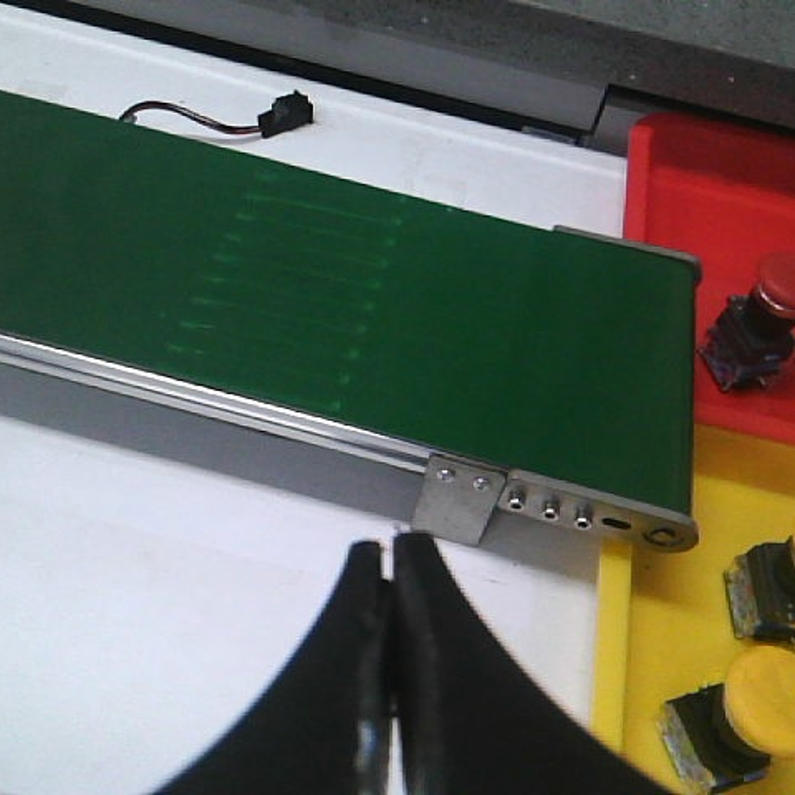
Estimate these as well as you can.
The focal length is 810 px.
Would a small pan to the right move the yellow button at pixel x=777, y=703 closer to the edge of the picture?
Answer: no
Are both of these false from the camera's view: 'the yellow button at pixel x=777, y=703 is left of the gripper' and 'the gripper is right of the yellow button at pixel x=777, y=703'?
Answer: yes
